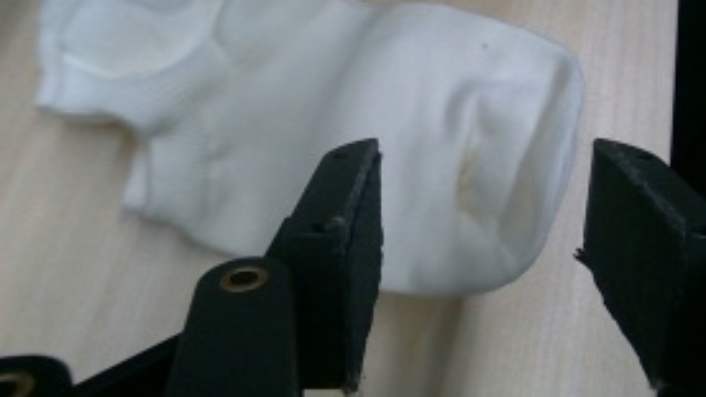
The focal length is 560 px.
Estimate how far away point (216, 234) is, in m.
0.154
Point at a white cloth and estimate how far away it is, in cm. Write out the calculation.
Location: (205, 44)
Endpoints: (43, 5), (555, 216)
Size in the image = √((555 - 43)² + (216 - 5)²) = 554 px
Actual size ≈ 15.4 cm
Depth = focal length · actual size / size in the image = 560 · 15.4 / 554 = 15.6 cm
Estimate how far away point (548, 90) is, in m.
0.158
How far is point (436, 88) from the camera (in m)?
0.163
